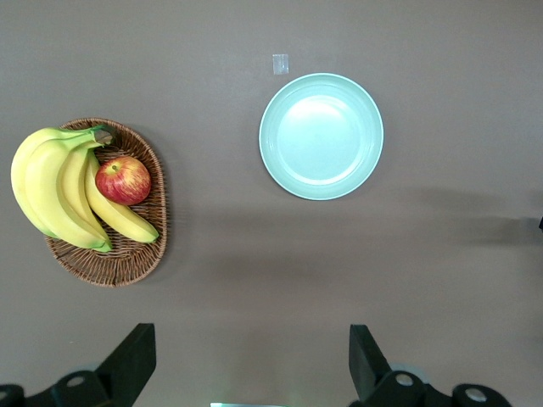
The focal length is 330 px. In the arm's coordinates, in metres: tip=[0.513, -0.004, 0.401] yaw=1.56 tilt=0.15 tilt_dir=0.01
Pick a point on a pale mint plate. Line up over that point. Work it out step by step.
Pale mint plate: pixel (321, 125)
Where the gripper would land: (267, 188)
Offset right in the picture ≈ 0.090 m
Offset up in the picture ≈ 0.103 m
Picture right, in the arm's axes = (cos(yaw), sin(yaw)) = (cos(1.56), sin(1.56)) = (0.011, 1.000)
Picture up, in the arm's axes = (-sin(yaw), cos(yaw)) = (-1.000, 0.011)
Move = offset right × picture right + offset up × picture up = 0.090 × (0.011, 1.000) + 0.103 × (-1.000, 0.011) = (-0.102, 0.091) m
New position = tip + move = (0.513, -0.004) + (-0.102, 0.091) = (0.411, 0.087) m
Length of the move = √((-0.102)² + 0.091²) = 0.137 m
Lined up before the move (within 0.02 m)? 0.137 ≥ 0.02, so no
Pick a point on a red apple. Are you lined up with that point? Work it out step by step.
Red apple: pixel (123, 178)
Where the gripper would land: (267, 188)
Offset right in the picture ≈ -0.211 m
Offset up in the picture ≈ 0.032 m
Picture right, in the arm's axes = (cos(yaw), sin(yaw)) = (cos(1.56), sin(1.56)) = (0.011, 1.000)
Picture up, in the arm's axes = (-sin(yaw), cos(yaw)) = (-1.000, 0.011)
Move = offset right × picture right + offset up × picture up = -0.211 × (0.011, 1.000) + 0.032 × (-1.000, 0.011) = (-0.034, -0.211) m
New position = tip + move = (0.513, -0.004) + (-0.034, -0.211) = (0.479, -0.215) m
Length of the move = √((-0.034)² + (-0.211)²) = 0.214 m
Lined up (within 0.02 m)? 0.214 ≥ 0.02, so no
